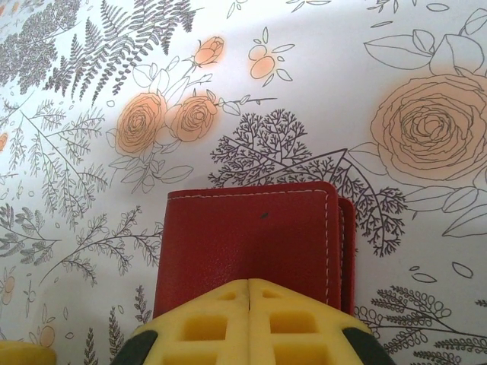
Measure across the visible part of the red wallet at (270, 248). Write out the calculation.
True size ≈ 6.9 cm
Endpoints: (161, 250), (354, 247)
Apparent size = √((354 − 161)² + (250 − 247)²) = 193 px
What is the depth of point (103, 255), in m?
0.14
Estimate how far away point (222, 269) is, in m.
0.10
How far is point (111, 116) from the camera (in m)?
0.17
